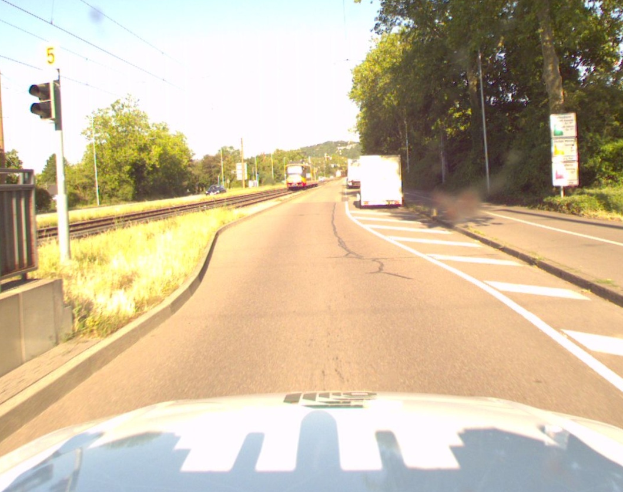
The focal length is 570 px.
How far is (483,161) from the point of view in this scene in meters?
30.9

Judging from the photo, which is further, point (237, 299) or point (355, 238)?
point (355, 238)

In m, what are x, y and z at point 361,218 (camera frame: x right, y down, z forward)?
(1.89, -1.04, 21.04)

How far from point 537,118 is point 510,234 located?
10788 millimetres

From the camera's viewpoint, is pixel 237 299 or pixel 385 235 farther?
pixel 385 235

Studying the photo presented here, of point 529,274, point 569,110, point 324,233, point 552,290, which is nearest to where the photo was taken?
point 552,290

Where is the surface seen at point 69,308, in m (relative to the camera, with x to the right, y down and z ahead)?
(-2.21, 0.54, 5.37)

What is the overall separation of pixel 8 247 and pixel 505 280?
625 centimetres

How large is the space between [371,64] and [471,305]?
169 feet

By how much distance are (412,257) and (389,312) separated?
14.5ft

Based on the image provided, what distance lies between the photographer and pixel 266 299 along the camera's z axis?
7428 mm

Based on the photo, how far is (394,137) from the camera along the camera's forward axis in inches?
2542

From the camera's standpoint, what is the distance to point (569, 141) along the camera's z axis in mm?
17590

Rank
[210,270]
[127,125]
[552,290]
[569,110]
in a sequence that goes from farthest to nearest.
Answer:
[127,125]
[569,110]
[210,270]
[552,290]

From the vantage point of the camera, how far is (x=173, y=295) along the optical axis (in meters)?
7.10

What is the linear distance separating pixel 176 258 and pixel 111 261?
99 centimetres

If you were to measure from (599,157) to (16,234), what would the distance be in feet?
57.8

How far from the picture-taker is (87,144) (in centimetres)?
7446

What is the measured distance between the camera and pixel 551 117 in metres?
20.6

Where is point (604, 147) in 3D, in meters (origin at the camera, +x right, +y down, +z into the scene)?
(9.23, -3.10, 17.47)

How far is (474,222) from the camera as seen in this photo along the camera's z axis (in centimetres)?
1591

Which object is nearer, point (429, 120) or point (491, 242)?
point (491, 242)

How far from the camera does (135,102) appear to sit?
74096 millimetres
